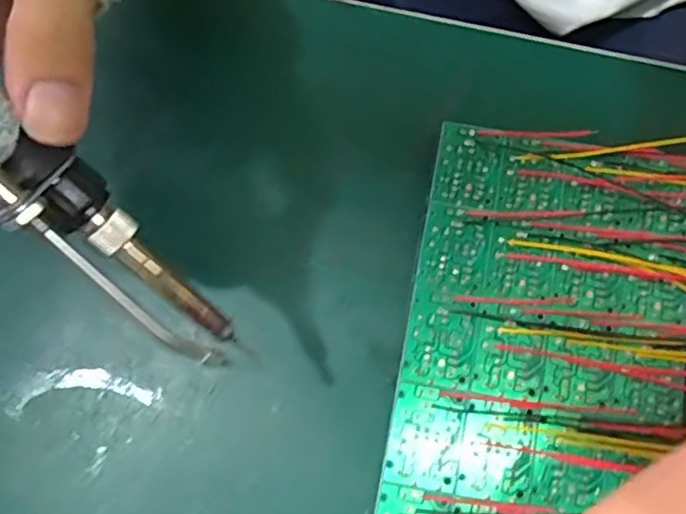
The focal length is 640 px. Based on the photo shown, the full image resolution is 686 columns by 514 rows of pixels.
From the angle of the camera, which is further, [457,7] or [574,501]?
[457,7]

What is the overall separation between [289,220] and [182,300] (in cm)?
7.7

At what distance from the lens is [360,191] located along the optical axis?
0.882 ft

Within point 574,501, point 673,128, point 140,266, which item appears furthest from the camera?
point 673,128

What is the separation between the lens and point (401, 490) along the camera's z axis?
0.221 meters

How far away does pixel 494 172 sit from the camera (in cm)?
24.8

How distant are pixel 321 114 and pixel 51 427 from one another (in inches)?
6.37

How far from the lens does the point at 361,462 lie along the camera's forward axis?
23.9 cm

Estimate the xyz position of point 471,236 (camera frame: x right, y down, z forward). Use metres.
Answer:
(0.051, -0.008, 0.242)

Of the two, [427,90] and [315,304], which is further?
[427,90]

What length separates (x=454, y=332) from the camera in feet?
0.766

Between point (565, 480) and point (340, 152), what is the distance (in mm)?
156

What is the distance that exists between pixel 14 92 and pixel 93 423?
5.38 inches

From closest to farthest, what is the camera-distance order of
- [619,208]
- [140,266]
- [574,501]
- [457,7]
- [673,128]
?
[140,266]
[574,501]
[619,208]
[673,128]
[457,7]

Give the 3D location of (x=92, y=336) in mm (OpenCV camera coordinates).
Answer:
(-95, 30, 258)

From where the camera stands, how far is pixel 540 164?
9.72 inches

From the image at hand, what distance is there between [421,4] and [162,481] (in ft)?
0.978

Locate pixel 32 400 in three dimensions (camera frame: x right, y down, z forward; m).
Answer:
(-0.115, 0.054, 0.255)

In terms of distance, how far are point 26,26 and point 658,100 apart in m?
0.248

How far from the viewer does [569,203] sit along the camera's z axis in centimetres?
24.2

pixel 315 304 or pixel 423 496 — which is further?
pixel 315 304

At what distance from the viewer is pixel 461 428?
0.224 meters

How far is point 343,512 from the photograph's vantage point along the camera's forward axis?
236 millimetres
